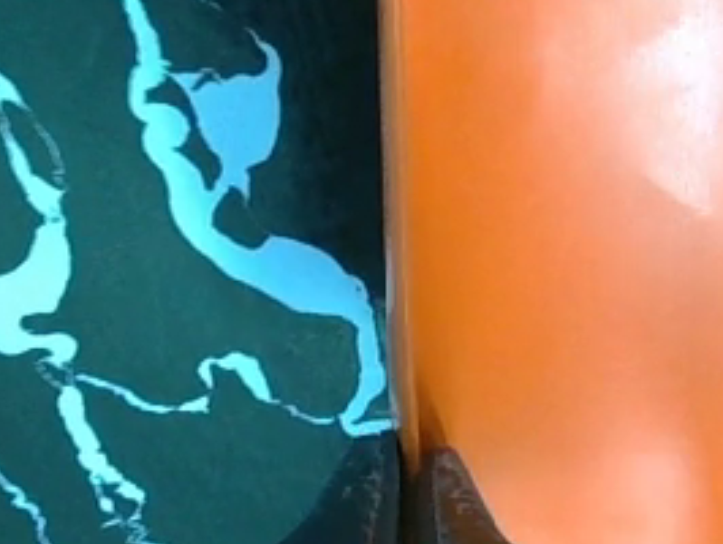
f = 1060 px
> i need the depth for the spot at (x=156, y=180)
(in m) Format: JSON
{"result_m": 0.164}
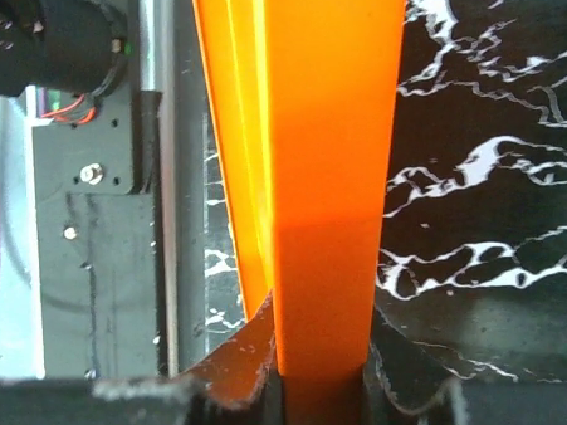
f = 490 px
> i need the depth for the spot at (x=137, y=166)
(in m) Format: JSON
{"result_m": 0.353}
